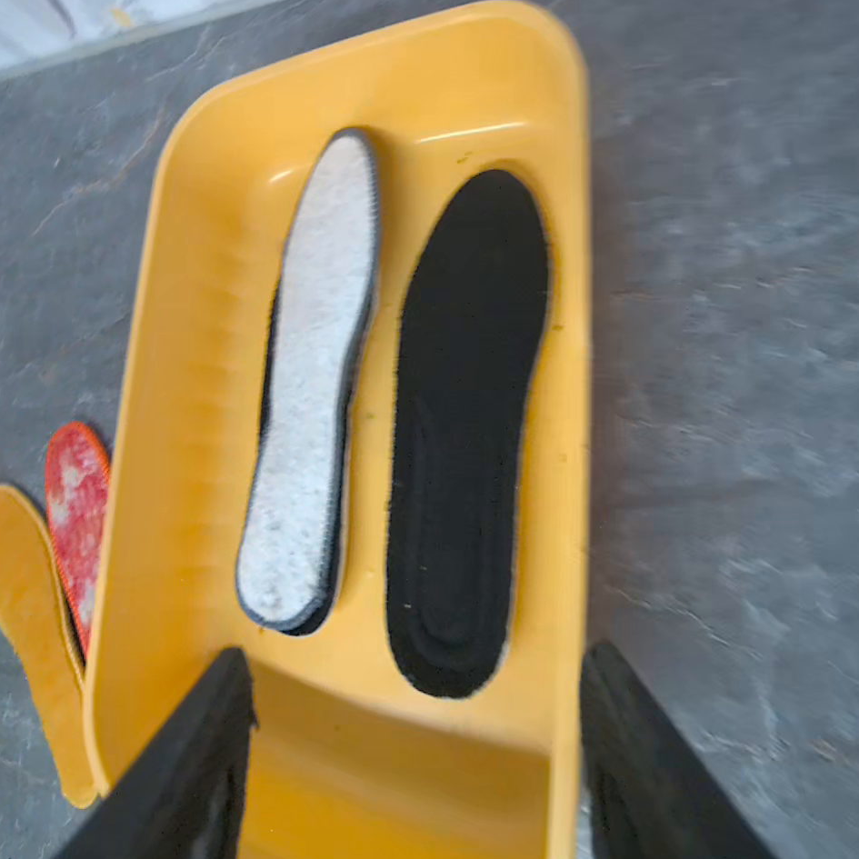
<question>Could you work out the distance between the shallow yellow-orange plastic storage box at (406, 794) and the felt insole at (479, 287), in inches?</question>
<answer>Approximately 9 in.</answer>
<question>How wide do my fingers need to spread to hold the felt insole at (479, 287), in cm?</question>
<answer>The felt insole at (479, 287): about 6 cm.</answer>
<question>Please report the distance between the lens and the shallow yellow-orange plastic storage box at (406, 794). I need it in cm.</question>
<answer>Roughly 29 cm.</answer>
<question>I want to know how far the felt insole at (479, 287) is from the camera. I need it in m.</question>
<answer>The felt insole at (479, 287) sits about 0.31 m away.</answer>
